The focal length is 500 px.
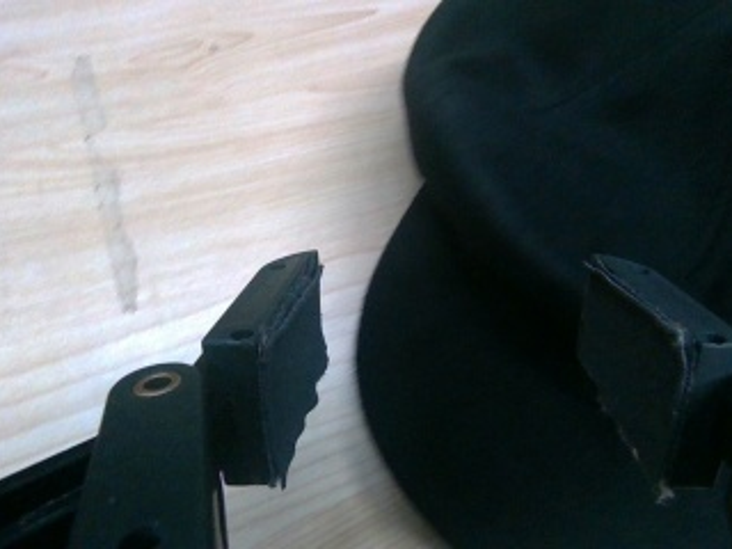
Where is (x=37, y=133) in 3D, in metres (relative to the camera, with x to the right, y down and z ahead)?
(-0.154, -0.066, 0.247)

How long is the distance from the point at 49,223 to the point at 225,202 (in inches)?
2.95

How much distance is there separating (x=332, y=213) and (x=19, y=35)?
7.33 inches

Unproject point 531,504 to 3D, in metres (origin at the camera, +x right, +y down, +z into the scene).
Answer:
(0.067, 0.093, 0.194)

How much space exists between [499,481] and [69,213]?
0.22 meters

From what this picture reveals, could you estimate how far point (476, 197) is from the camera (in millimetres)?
214

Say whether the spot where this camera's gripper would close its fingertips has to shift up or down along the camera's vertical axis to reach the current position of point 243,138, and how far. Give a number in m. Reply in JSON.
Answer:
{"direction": "up", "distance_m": 0.071}

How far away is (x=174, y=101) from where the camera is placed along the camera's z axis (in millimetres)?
263

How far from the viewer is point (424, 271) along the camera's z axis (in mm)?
234

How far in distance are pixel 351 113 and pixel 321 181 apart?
46 millimetres

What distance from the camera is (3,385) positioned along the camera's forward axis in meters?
0.20

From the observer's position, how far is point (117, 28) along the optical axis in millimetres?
279

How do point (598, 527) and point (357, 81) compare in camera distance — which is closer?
point (598, 527)

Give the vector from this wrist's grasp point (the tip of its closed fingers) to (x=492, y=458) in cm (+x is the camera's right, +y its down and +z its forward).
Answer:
(3.3, 7.4, 9.1)

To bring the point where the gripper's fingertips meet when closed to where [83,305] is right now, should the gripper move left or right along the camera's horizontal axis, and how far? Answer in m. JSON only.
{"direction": "left", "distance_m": 0.137}

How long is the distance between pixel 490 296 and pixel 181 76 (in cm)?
19.7

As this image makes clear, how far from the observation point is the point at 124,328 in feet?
0.71

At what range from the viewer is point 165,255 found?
229 millimetres

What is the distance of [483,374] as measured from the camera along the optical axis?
21.3 centimetres

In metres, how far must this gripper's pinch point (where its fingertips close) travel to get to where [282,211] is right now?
0.15

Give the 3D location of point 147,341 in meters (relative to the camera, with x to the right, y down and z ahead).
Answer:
(-0.090, 0.028, 0.215)

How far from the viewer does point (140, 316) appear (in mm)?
218
